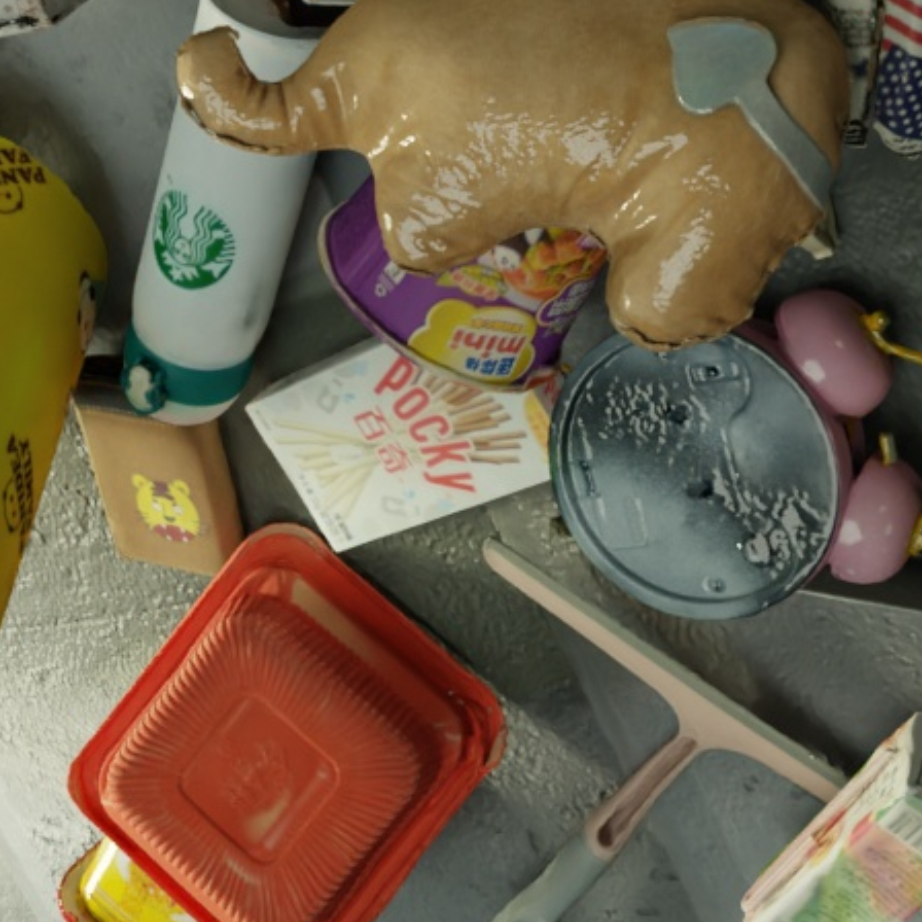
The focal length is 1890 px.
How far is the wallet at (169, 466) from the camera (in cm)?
96.7
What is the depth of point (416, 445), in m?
0.843
